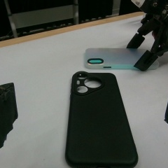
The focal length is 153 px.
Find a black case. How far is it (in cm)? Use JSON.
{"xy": [100, 118], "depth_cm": 19.7}
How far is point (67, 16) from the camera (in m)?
1.834
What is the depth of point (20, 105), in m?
0.233
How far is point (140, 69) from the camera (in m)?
0.290
